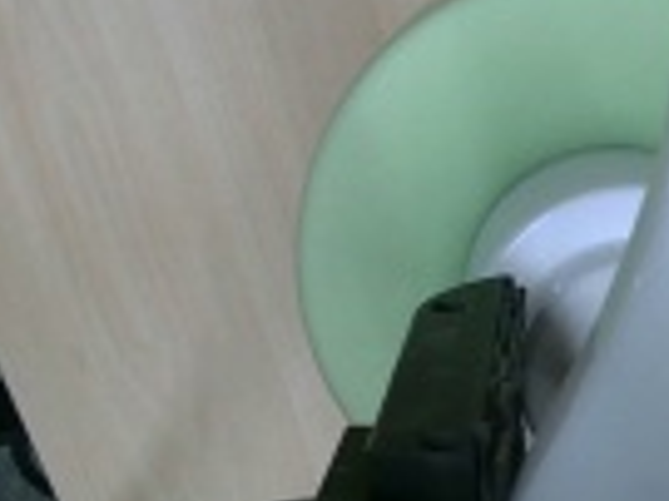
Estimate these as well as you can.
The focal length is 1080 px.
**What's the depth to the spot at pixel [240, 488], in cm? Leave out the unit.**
48.3

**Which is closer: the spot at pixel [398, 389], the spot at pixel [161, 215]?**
spot at pixel [398, 389]

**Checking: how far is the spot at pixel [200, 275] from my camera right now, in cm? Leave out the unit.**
45.8

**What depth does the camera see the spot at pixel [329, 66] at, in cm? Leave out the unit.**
42.9

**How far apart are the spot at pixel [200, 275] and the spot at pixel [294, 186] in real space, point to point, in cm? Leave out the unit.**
5.4

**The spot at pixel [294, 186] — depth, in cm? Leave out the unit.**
44.3

